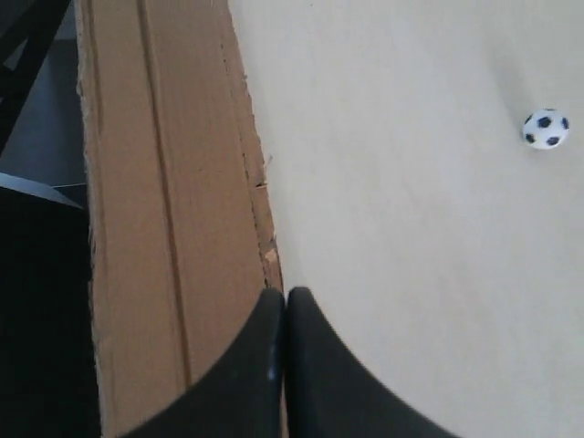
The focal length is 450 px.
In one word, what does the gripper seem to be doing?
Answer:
Reaching
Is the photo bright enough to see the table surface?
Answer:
Yes, the pale surface is evenly lit and easy to see.
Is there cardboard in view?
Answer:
Yes, there is.
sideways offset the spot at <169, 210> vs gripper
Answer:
8.1 cm to the left
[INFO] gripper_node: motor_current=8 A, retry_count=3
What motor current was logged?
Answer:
The logged motor current was 8 A.
